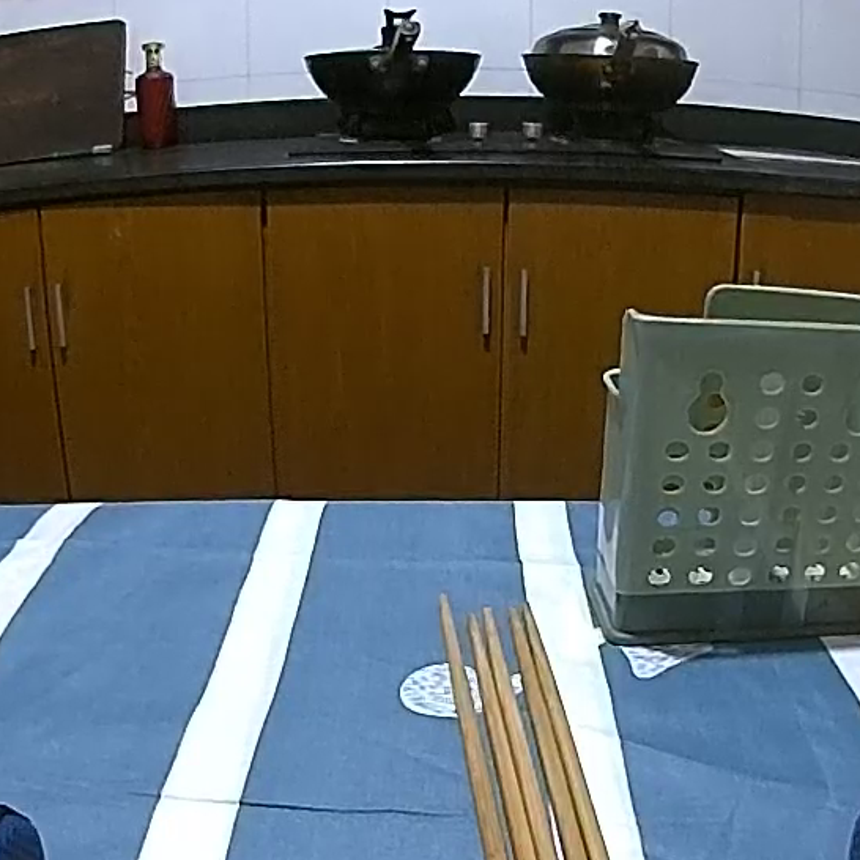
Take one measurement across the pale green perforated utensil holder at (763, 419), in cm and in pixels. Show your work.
Real size: about 15.4 cm
Edge pixels: (752, 638), (775, 289)
Size in the image = sqrt((775 - 752)^2 + (638 - 289)^2) = 350 px
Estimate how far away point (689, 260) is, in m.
1.495
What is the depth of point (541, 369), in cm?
156.9
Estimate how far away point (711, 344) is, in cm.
35.3
